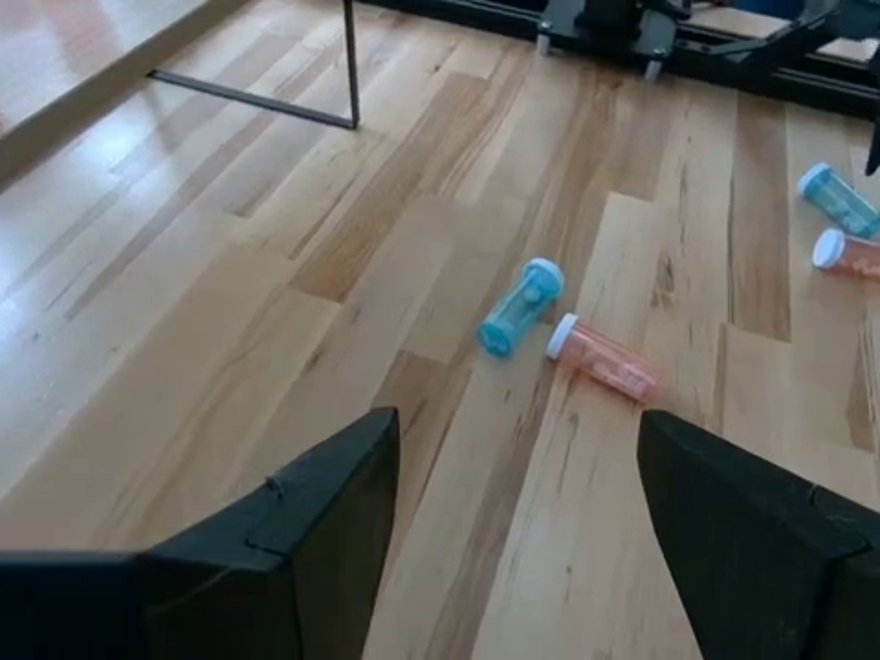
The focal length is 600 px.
Is the direct distance between the blue bottle seen at column 521, row 307 and the gripper's fingertips at most 50 cm?
A. Yes
B. No
=> A.
Which lateral direction in the image, right or left, should the pink bottle seen at column 607, row 360 be shifted to align with the gripper?
A. right
B. left
=> B.
Hey, if I nudge the gripper 9 cm forward, are the fingertips going to end up short of the pink bottle seen at column 607, row 360?
A. No
B. Yes
=> B.
